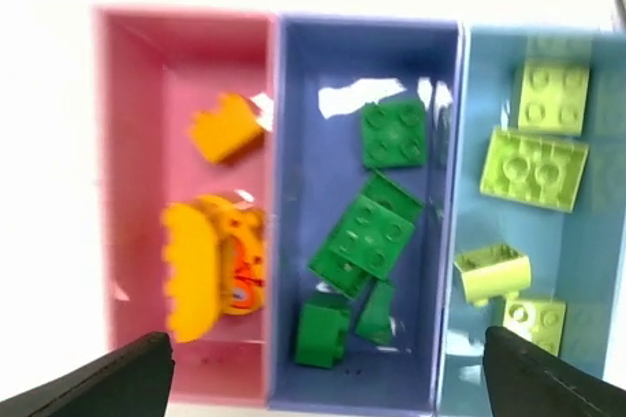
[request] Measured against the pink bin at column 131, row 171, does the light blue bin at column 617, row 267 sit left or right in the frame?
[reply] Right.
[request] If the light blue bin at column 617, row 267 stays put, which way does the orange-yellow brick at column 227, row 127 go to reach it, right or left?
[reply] Right.
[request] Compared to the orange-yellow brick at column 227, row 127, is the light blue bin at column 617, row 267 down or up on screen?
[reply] Down.
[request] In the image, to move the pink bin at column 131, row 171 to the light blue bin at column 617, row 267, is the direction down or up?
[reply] Down.
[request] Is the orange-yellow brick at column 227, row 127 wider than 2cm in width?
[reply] Yes.
